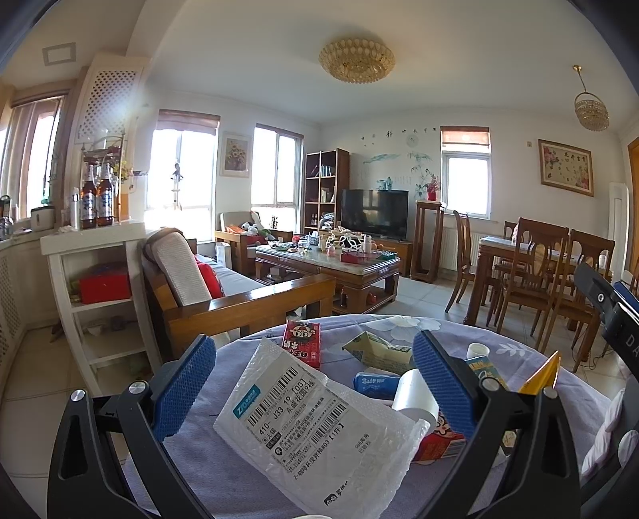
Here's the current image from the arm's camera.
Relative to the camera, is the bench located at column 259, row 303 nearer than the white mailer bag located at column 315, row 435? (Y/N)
N.

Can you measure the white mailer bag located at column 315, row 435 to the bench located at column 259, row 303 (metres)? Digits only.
0.8

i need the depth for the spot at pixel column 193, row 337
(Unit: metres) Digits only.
0.8

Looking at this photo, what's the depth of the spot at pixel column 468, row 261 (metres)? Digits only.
2.1

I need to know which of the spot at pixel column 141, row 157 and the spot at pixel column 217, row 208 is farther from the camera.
spot at pixel column 217, row 208

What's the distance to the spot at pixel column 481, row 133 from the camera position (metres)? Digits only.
2.5

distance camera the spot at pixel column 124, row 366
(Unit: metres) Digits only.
0.9

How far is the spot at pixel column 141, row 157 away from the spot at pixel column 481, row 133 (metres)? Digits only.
4.4

